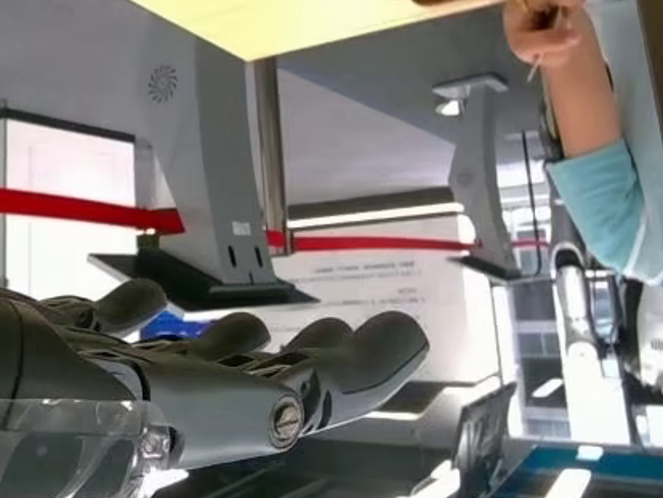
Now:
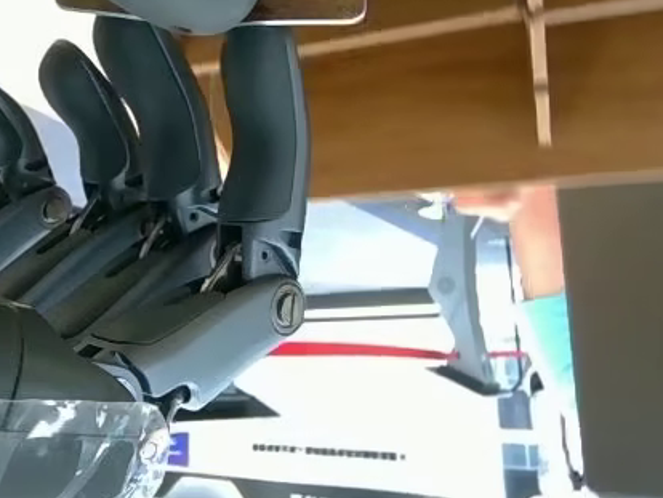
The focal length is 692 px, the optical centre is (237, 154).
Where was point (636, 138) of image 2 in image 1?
out of view
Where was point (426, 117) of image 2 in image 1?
out of view
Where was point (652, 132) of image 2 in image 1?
out of view
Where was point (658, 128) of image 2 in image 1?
out of view
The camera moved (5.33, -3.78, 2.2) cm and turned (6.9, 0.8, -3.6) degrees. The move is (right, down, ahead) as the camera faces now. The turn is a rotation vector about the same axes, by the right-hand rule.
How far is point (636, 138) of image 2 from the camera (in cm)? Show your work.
Same point in image 1: out of view, so can't triangulate
Depth ≈ 20.1 cm
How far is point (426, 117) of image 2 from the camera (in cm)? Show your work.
Same point in image 1: out of view, so can't triangulate
Depth ≈ 23.4 cm
